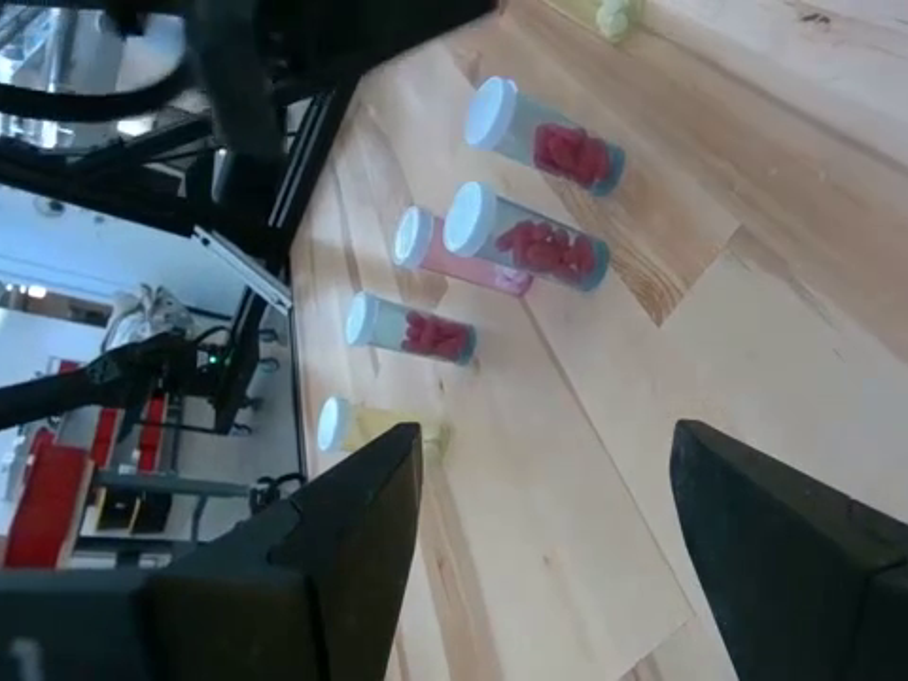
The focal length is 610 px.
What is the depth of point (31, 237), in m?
3.245
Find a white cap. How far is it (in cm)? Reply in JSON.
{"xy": [494, 103], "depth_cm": 21.3}
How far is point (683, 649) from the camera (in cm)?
17.1
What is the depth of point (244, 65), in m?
0.173
